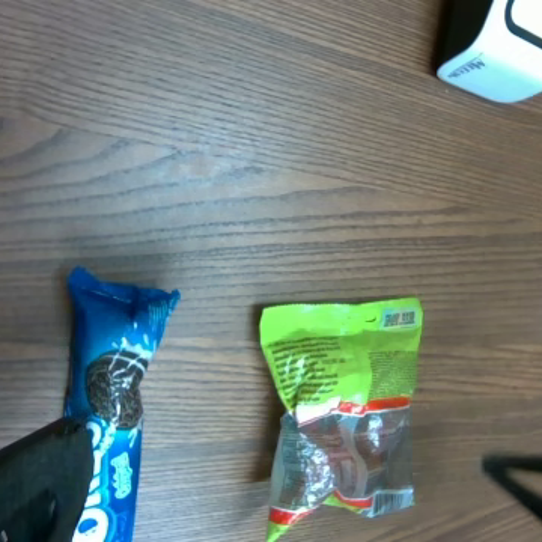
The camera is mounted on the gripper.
How big is the sideways gap from the hand to the blue Oreo pack @ (x=121, y=310), and which way in centimeters? Answer: left: 12.3
Would the blue Oreo pack @ (x=121, y=310) remain out ahead of the end effector after it moves 30cm forward? Return a boolean. Answer: False
Left or right: which way must the jaws travel to line up with the white barcode scanner @ (x=509, y=38)? Answer: right
Wrist camera view: which way, up or down, to aim the gripper at the white barcode scanner @ (x=509, y=38)? Answer: up
whats the distance to the green snack bag @ (x=337, y=347) from the gripper fingers
(Unit: centimeters) Leave out the unit. Answer: 27.9
